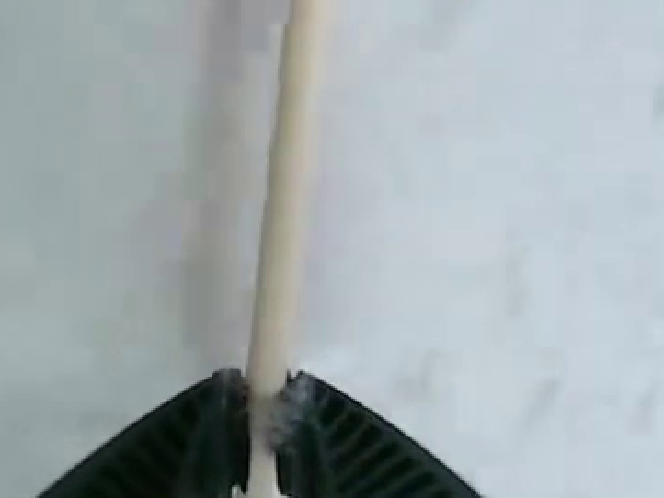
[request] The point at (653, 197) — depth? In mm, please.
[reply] 176 millimeters.
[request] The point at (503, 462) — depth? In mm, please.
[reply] 190 millimeters.
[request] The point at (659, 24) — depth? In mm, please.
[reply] 169 millimeters.
